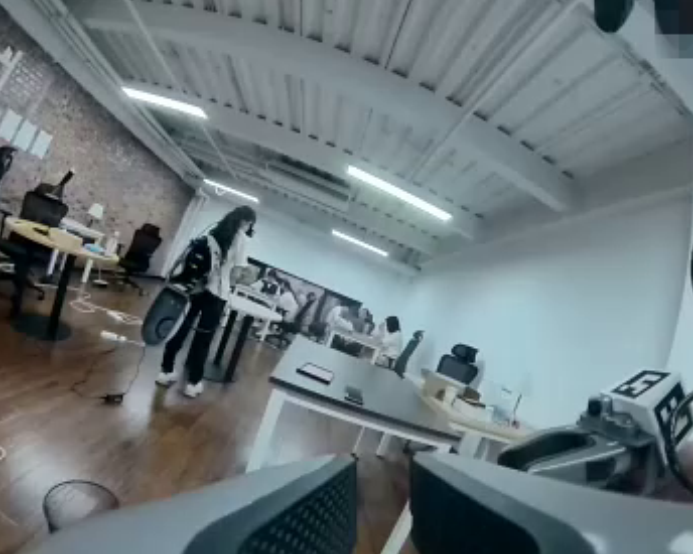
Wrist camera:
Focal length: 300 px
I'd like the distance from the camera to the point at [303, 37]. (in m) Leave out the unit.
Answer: 2.152
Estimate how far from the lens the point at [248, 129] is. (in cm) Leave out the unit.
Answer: 374.9
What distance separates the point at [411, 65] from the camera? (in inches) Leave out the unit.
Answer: 80.8
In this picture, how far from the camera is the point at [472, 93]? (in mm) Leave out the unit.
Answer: 2028
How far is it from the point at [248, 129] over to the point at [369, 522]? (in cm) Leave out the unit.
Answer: 422.2
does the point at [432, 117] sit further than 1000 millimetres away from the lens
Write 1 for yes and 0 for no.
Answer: 1
